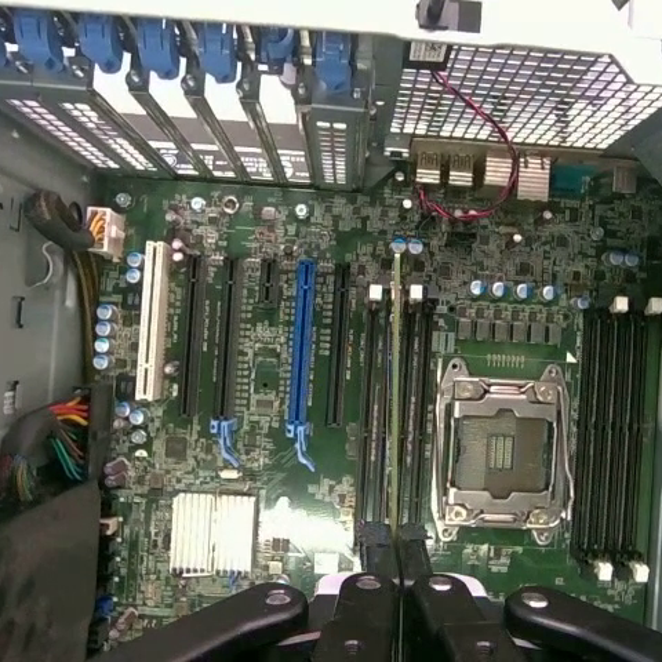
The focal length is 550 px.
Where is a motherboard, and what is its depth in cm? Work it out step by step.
Pixel: (328, 362)
Edge pixels: (118, 409), (651, 406)
Span in the image = sqrt((651 - 118)**2 + (409 - 406)**2) = 533 px
True span ~ 30.0 cm
Depth = focal length * true span / span in the image = 550 * 30.0 / 533 = 31.0 cm
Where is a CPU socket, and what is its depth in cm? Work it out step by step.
Pixel: (499, 468)
Edge pixels: (501, 527), (505, 380)
Span in the image = sqrt((505 - 501)**2 + (527 - 380)**2) = 147 px
True span ~ 8.3 cm
Depth = focal length * true span / span in the image = 550 * 8.3 / 147 = 31.1 cm
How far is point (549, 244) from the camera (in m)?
0.31
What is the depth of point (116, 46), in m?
0.19
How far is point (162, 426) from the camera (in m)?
0.30
